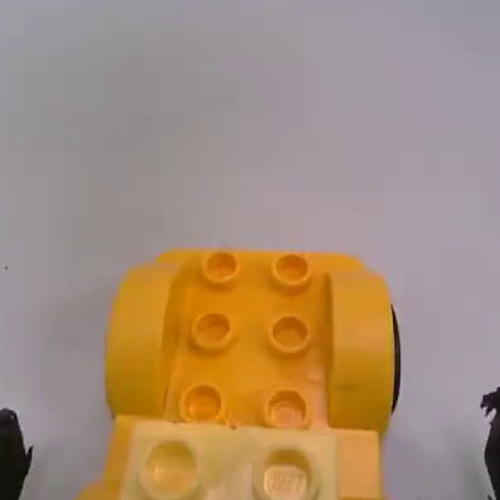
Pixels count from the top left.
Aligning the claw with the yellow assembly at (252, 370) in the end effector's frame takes 1 millimetre left and 9 millimetres up.
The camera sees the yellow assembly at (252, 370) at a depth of 98 millimetres.
